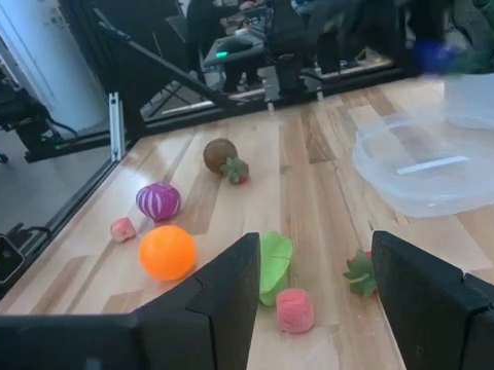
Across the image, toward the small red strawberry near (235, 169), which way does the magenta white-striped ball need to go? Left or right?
right
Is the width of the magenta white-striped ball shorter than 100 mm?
yes
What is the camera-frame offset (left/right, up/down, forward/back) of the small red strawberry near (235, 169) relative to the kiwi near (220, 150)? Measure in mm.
26 to the right, 29 down, 29 back
